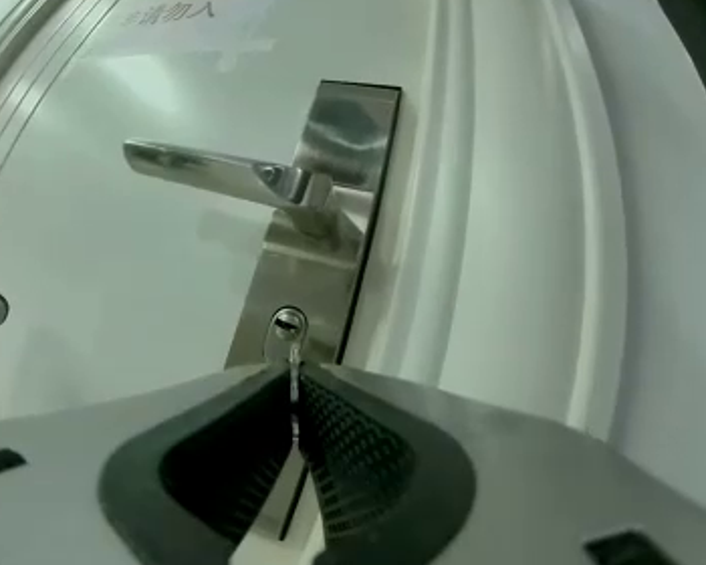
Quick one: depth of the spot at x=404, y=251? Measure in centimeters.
18.0
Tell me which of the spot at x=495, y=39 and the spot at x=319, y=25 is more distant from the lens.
spot at x=319, y=25
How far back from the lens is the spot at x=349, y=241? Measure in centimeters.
19.8
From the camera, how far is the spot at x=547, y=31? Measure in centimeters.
17.7
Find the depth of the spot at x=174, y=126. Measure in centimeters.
22.7
